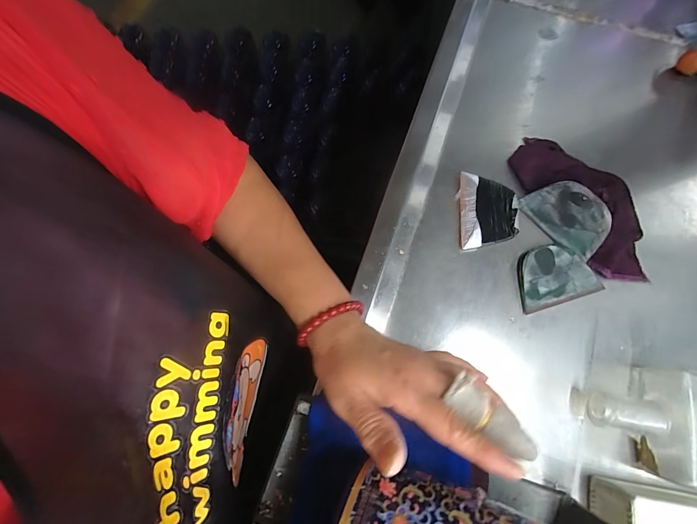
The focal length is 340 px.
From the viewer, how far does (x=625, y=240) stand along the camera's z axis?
0.345m

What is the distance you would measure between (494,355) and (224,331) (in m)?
0.245

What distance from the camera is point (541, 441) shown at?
307 mm

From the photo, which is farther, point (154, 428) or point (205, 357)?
point (205, 357)

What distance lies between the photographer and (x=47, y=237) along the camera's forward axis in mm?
151

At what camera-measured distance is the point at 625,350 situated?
0.330 meters

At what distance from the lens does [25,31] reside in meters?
0.149

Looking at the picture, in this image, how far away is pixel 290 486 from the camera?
0.917ft

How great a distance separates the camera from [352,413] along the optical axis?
0.219m

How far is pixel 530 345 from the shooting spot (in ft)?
1.070

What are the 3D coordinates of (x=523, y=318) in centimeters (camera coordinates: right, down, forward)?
(17.2, 5.5, 33.3)

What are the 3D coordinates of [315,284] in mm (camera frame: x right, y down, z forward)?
(-27, 18, 277)

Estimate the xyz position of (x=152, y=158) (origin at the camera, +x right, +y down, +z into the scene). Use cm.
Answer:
(-11.8, -6.3, 20.5)

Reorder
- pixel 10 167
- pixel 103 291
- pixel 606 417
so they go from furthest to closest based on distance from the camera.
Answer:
pixel 606 417 → pixel 103 291 → pixel 10 167

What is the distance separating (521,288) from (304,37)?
3.434 ft

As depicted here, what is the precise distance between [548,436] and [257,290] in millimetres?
297

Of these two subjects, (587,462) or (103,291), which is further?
(587,462)

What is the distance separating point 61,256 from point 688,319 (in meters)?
0.507

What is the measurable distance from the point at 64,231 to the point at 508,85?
0.581m

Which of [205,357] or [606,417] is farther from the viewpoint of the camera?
[606,417]

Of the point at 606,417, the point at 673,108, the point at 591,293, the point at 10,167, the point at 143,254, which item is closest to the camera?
the point at 10,167

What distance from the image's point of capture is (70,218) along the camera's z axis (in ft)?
0.529

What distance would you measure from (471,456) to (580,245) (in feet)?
0.834
